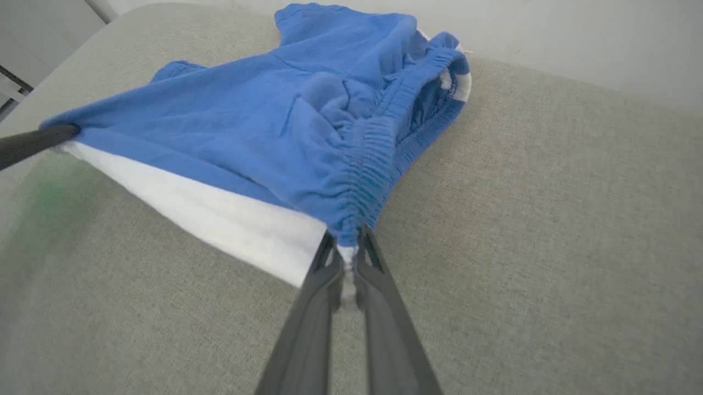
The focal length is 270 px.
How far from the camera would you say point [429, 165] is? 0.204 m
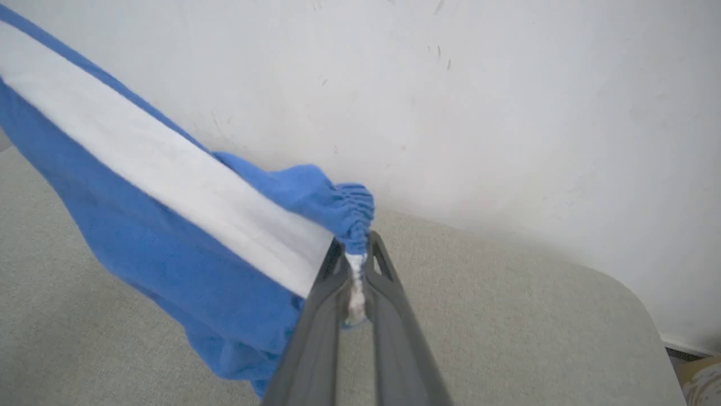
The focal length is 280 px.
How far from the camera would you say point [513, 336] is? 0.328 m
